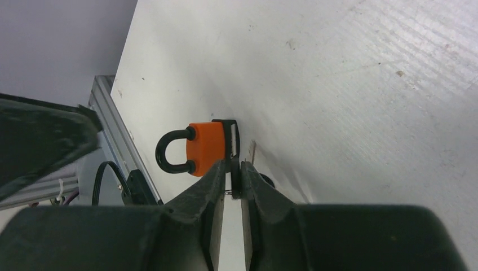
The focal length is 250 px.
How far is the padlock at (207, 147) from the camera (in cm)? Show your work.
Actual span: about 7.1 cm
Edges: (155, 156), (239, 142)
Apparent span = sqrt((239 - 155)^2 + (156 - 142)^2) = 85 px
Depth = focal length * actual span / apparent span = 250 * 7.1 / 85 = 20.9 cm
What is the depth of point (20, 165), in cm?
7.8
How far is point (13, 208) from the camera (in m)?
0.468
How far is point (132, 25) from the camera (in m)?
0.326
